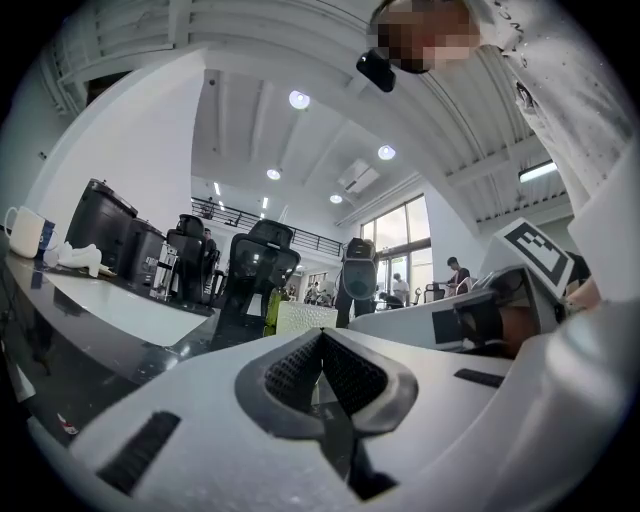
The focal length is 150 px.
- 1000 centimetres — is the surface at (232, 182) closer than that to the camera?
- yep
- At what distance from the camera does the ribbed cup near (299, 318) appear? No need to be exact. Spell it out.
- twenty centimetres
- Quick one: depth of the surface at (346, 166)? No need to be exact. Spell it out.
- five hundred five centimetres
